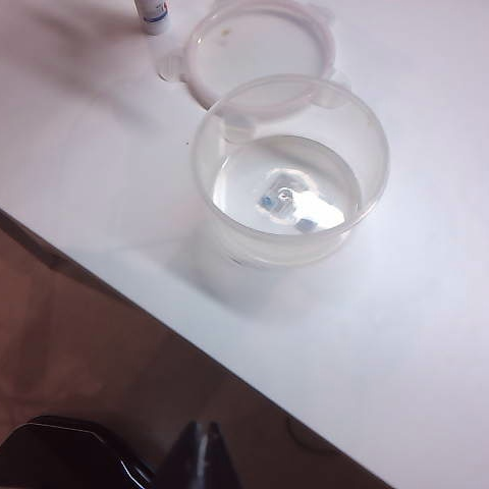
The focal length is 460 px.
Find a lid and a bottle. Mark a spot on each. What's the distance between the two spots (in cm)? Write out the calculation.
Lid: at (250, 40), depth ≈ 51.2 cm
Bottle: at (157, 19), depth ≈ 50.5 cm
Difference in the image plane ≈ 10.2 cm
Depth difference = 51.2 - 50.5 = 0.7 cm
Distance = sqrt(difference in the image plane^2 + depth difference^2) = sqrt(10.2^2 + 0.7^2) = 10.2 cm
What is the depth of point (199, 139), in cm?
37.0
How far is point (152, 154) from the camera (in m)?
0.461
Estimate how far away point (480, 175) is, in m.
0.431
